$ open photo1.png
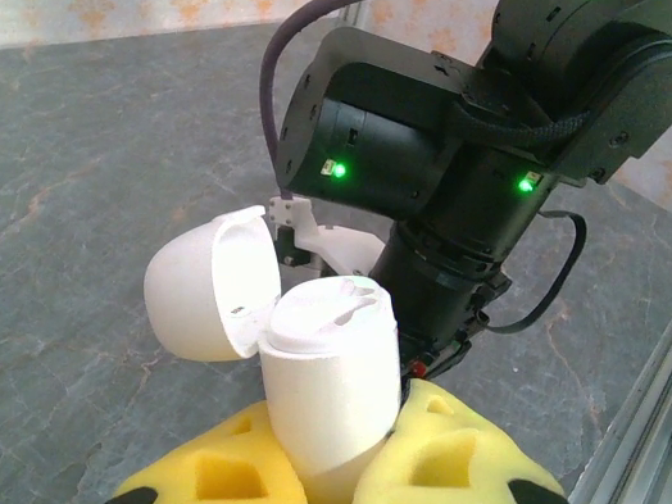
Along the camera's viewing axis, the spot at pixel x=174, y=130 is 528mm out.
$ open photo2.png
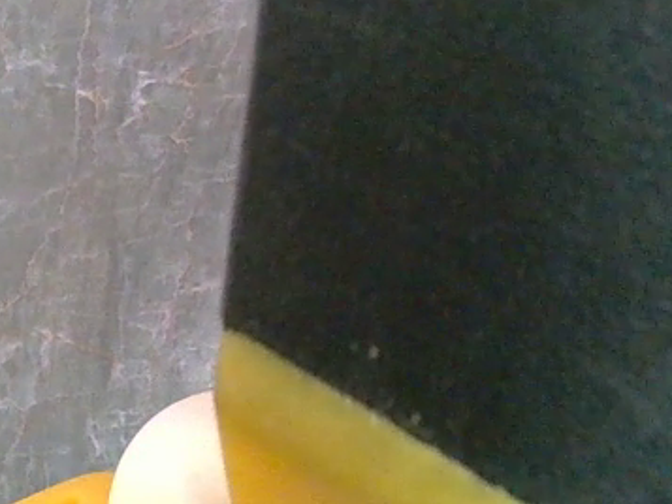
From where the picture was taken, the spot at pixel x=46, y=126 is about 358mm away.
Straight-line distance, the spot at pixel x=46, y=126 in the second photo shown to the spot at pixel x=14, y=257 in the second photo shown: 69mm.
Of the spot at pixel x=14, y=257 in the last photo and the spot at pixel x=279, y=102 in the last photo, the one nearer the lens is the spot at pixel x=279, y=102 in the last photo.
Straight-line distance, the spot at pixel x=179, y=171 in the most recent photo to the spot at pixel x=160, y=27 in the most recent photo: 86mm.
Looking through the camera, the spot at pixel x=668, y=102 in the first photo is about 172mm away.
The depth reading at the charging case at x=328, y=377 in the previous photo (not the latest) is 68mm.
